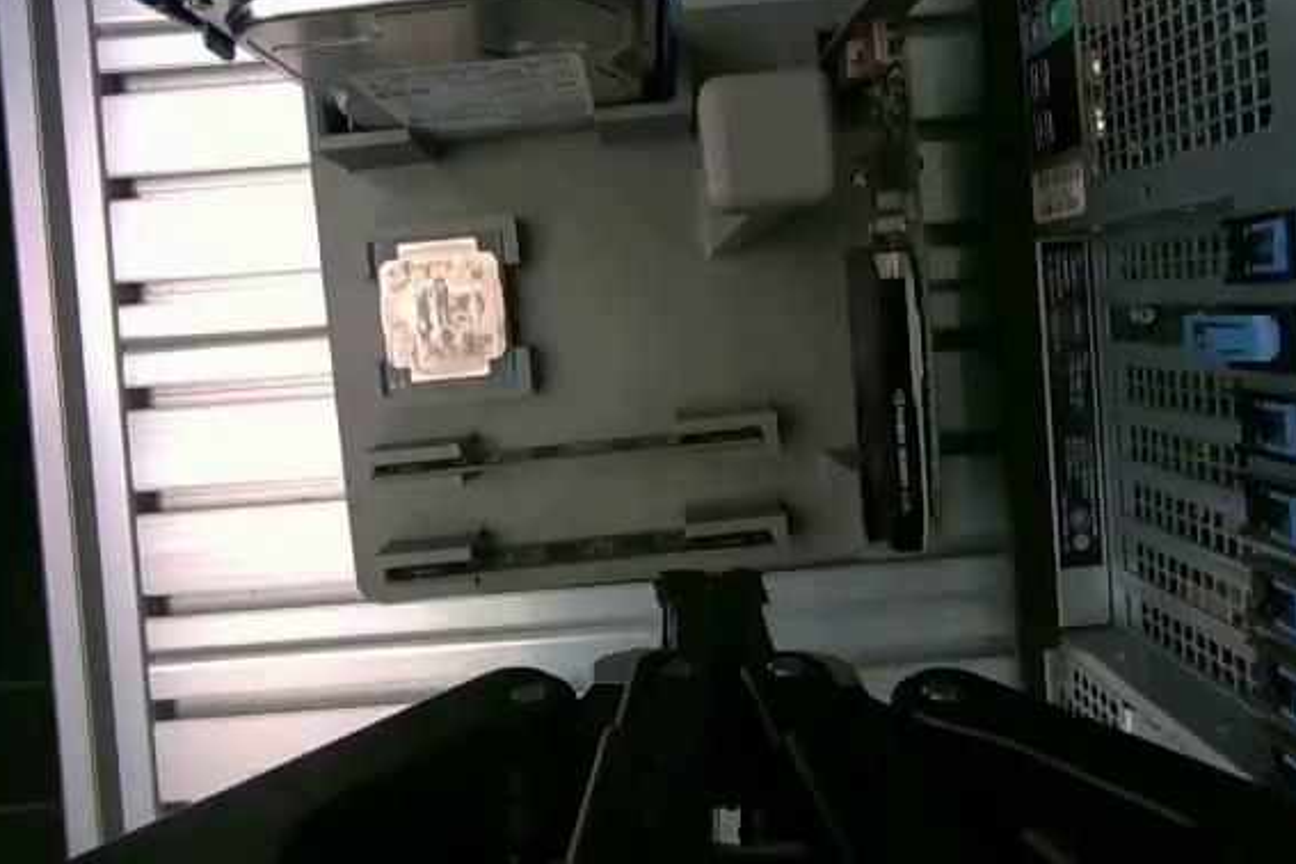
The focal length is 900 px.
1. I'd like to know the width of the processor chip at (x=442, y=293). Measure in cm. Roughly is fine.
4 cm
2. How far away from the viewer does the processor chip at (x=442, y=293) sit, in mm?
319 mm
